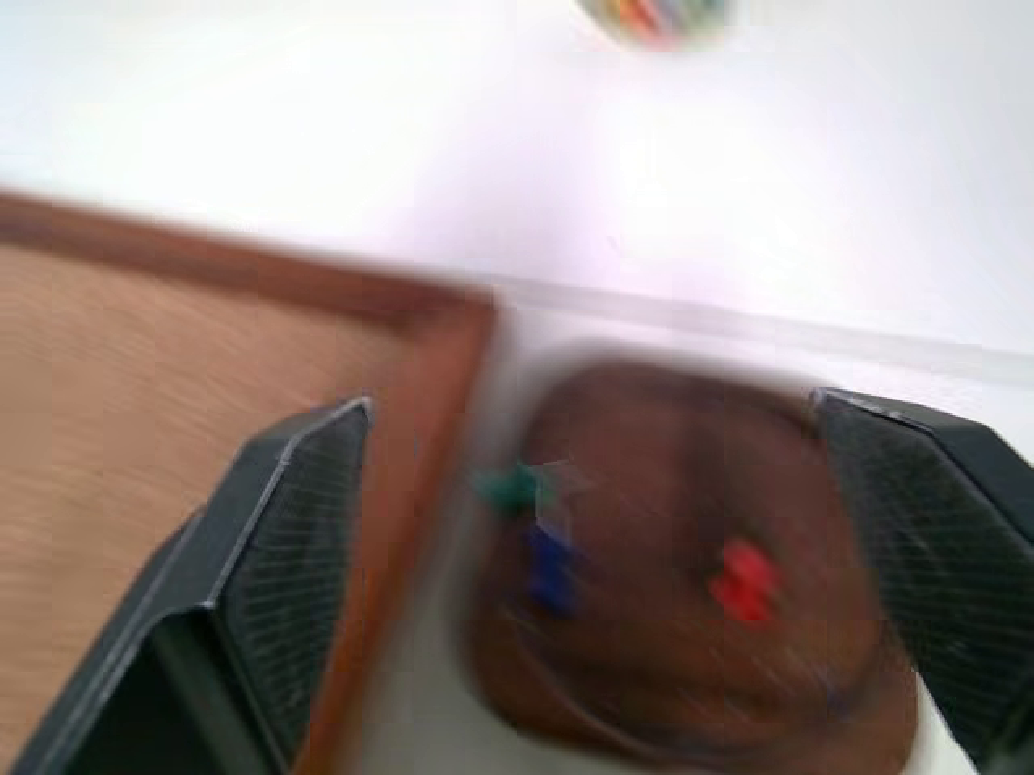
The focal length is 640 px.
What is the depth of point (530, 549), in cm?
13.4
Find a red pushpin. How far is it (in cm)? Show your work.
Pixel: (745, 588)
Endpoints: (733, 617), (760, 553)
Span in the image = √((760 − 733)² + (617 − 553)²) = 69 px
Real span ≈ 1.5 cm
Depth = focal length × real span ÷ span in the image = 640 × 1.5 ÷ 69 = 13.9 cm
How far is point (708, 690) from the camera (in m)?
0.121
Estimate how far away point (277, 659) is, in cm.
6.4
